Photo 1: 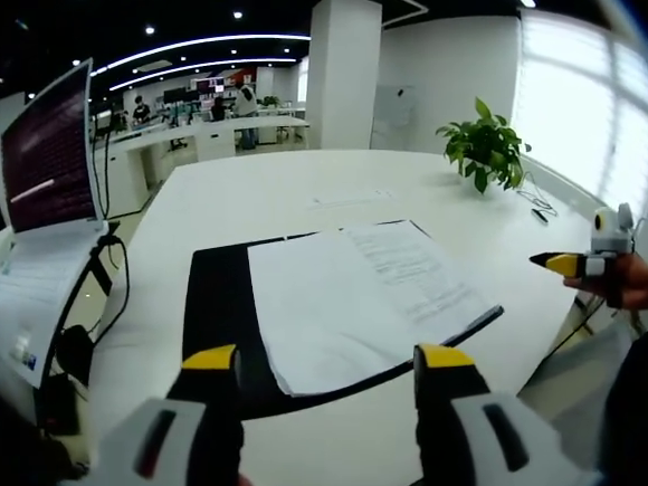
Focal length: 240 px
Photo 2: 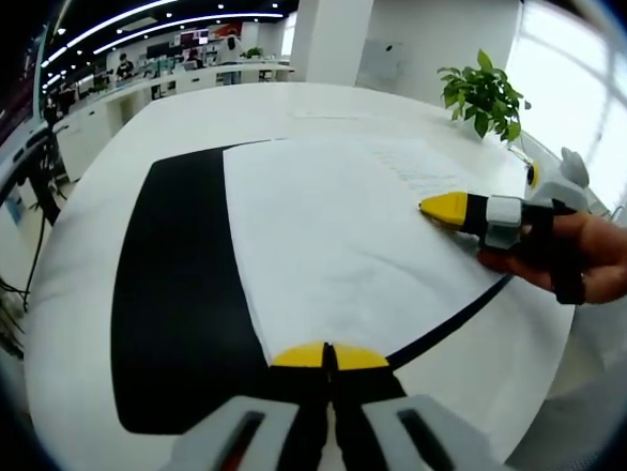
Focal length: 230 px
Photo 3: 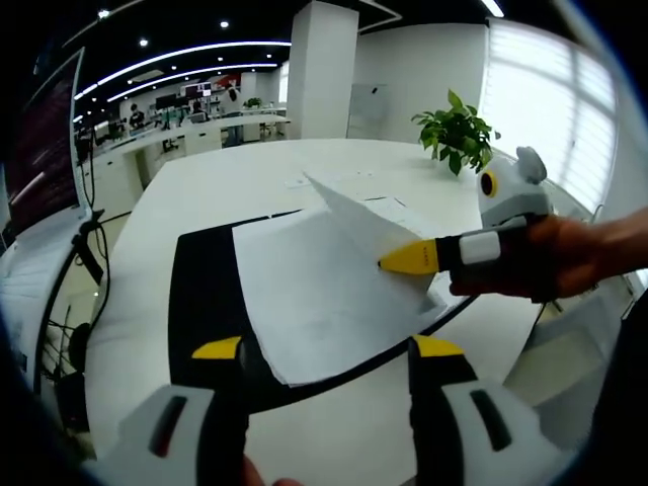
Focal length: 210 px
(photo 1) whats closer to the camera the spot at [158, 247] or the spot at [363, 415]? I'd say the spot at [363, 415].
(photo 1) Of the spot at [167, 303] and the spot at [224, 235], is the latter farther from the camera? Yes.
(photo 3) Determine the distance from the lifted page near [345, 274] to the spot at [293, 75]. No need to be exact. Close to 314 centimetres.
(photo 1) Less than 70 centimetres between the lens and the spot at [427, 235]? Yes.
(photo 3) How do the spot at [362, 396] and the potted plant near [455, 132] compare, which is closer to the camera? the spot at [362, 396]
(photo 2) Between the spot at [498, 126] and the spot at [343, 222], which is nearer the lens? The spot at [343, 222], I think.
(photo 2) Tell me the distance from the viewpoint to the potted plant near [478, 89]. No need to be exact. 53 centimetres, roughly.
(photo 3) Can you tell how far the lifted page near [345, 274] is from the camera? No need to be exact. About 29 centimetres from the camera.
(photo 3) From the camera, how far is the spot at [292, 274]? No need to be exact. Somewhere near 28 centimetres.
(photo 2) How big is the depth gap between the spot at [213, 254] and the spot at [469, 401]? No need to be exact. Around 7 centimetres, I think.
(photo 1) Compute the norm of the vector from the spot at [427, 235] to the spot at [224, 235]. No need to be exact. Best guess: 45 centimetres.
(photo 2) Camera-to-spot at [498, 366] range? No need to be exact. The depth is 11 centimetres.
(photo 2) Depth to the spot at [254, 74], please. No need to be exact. Somewhere near 372 centimetres.
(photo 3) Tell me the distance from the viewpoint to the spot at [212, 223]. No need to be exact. 38 centimetres from the camera.
